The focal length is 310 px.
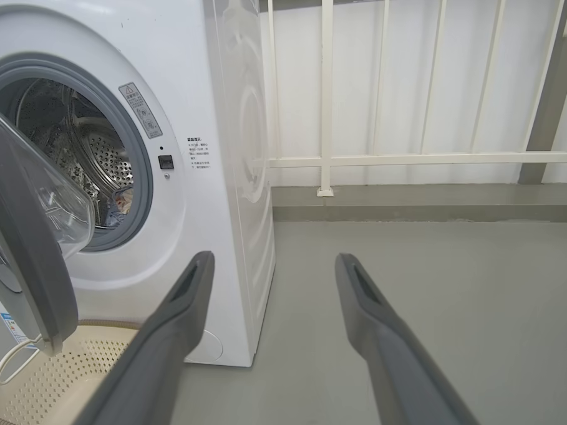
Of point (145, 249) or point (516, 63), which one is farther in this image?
point (516, 63)

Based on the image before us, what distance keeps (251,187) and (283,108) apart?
2.190 feet

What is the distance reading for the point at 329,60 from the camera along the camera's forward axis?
98.0cm

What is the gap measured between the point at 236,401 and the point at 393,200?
2.995 ft

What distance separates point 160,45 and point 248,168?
0.827ft

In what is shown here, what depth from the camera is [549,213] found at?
43.80 inches

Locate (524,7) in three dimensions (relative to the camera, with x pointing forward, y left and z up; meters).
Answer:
(1.016, -0.808, 0.687)

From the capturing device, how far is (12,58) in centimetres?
39.2

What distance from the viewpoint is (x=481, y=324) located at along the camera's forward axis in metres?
0.706

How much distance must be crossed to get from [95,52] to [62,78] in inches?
2.60

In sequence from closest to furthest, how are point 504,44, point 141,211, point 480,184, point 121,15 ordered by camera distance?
1. point 121,15
2. point 141,211
3. point 504,44
4. point 480,184

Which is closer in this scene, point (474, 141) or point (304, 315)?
point (304, 315)

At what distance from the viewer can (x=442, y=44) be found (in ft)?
3.491

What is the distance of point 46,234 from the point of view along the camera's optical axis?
0.894 ft

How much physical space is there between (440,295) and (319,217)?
1.647 ft

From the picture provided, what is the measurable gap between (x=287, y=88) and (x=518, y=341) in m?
0.993

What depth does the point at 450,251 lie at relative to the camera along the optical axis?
99.4 centimetres

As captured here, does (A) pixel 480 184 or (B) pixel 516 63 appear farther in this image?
(A) pixel 480 184

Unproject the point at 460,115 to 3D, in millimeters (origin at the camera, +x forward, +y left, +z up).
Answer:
(1147, -650, 358)

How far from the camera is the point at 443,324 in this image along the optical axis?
0.714 meters

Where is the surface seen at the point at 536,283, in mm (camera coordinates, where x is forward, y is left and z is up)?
(822, -666, -188)

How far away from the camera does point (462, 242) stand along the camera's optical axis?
1.038 metres

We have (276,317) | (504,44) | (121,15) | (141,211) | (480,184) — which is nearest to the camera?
(121,15)
